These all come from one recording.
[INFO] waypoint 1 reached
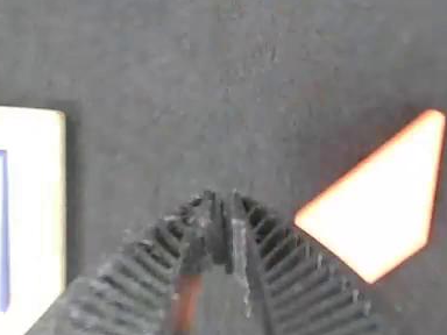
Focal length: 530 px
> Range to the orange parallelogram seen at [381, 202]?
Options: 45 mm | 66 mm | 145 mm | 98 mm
145 mm
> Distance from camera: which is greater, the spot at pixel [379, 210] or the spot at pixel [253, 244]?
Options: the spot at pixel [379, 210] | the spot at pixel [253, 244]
the spot at pixel [379, 210]
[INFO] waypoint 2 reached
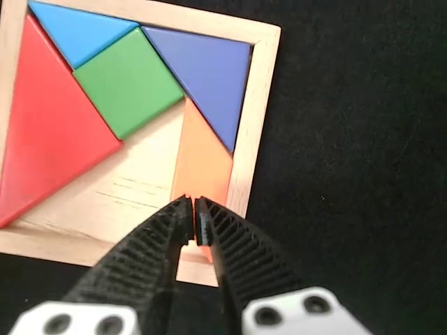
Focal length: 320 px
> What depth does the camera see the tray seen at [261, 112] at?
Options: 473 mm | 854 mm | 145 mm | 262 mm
145 mm
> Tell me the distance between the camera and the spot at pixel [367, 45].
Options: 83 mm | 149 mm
149 mm
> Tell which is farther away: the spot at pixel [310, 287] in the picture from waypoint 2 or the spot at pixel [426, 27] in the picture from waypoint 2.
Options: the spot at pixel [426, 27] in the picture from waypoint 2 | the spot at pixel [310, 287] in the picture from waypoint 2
the spot at pixel [426, 27] in the picture from waypoint 2
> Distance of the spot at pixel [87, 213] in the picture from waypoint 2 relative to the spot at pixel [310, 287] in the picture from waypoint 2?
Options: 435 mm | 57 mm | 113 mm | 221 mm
113 mm
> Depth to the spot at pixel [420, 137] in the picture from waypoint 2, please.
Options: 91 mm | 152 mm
152 mm
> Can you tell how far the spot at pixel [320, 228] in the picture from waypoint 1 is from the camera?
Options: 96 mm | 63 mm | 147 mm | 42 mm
147 mm
